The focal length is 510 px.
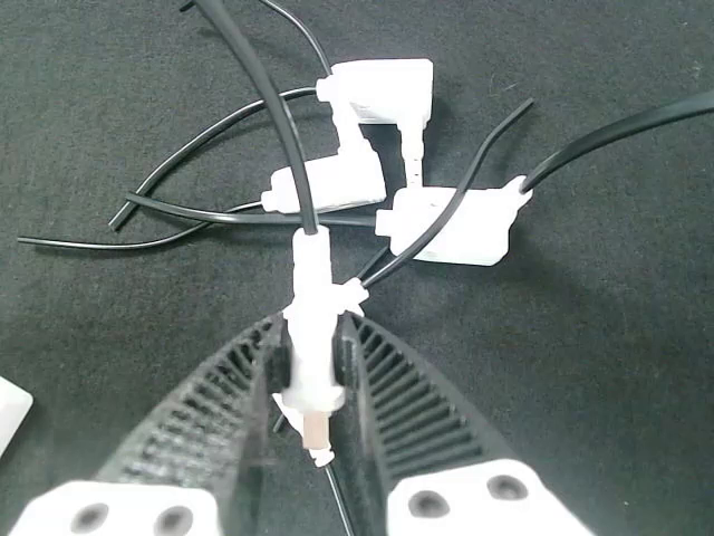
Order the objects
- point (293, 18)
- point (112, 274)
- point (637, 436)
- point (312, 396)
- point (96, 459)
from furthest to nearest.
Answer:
point (293, 18) → point (112, 274) → point (96, 459) → point (637, 436) → point (312, 396)

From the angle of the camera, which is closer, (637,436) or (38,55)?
(637,436)

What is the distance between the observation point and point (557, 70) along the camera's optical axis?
248 mm

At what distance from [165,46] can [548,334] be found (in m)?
0.253

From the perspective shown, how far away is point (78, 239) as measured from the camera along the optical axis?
0.838 feet

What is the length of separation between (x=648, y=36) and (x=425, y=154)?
12.4 cm

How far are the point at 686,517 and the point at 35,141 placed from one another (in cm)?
34.9

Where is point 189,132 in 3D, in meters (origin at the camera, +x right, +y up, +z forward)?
(-0.085, 0.068, 0.268)

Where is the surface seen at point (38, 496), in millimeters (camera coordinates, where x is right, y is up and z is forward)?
(-134, -101, 217)

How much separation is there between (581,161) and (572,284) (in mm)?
59

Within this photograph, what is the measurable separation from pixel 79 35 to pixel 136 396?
0.717 ft

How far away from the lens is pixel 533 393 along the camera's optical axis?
0.203 metres

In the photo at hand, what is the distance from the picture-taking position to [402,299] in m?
0.223

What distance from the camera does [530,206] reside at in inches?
8.99

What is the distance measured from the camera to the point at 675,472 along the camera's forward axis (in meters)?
0.188

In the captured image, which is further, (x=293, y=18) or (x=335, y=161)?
(x=293, y=18)

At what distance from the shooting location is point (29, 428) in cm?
22.7

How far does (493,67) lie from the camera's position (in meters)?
0.254

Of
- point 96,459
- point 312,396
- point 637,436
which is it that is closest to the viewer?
point 312,396

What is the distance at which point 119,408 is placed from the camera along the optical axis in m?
0.224

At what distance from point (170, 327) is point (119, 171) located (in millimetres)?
92

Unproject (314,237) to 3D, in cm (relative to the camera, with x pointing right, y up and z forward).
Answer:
(-1.0, 0.6, 13.5)

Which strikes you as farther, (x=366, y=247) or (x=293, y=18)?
(x=293, y=18)
